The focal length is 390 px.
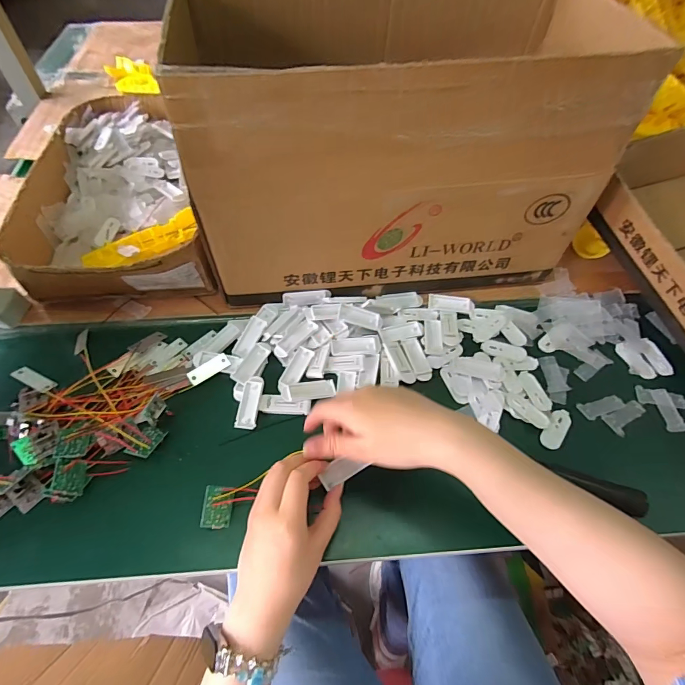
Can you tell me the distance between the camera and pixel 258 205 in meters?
0.375

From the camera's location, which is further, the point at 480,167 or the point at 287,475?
the point at 480,167

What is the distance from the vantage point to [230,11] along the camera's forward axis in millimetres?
419

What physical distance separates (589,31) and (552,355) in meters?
0.329

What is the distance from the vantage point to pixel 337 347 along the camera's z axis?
1.485 ft

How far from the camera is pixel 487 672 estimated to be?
0.433m

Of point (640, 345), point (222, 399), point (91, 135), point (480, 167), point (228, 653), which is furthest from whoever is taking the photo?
point (91, 135)

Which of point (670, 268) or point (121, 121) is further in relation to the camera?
point (121, 121)

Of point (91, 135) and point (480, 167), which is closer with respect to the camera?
point (480, 167)

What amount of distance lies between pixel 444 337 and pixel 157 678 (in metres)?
0.641

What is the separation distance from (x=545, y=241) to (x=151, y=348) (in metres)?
0.475

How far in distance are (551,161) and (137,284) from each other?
0.450 metres

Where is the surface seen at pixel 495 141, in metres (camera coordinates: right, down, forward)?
(0.131, -0.172, 0.357)

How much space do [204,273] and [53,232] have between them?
8.98 inches

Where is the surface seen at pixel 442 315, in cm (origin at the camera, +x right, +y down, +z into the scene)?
(12.3, -3.1, 49.5)

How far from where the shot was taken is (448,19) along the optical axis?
18.09 inches

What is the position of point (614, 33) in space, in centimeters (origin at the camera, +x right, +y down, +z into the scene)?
(25.3, -28.7, 39.7)

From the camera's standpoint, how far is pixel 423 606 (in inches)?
20.60

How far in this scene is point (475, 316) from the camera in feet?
1.642

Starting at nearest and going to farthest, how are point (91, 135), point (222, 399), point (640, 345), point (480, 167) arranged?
point (480, 167)
point (222, 399)
point (640, 345)
point (91, 135)

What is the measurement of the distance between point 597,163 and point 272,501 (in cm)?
42.9

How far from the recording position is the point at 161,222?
0.542 m

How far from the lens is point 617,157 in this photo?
0.393m
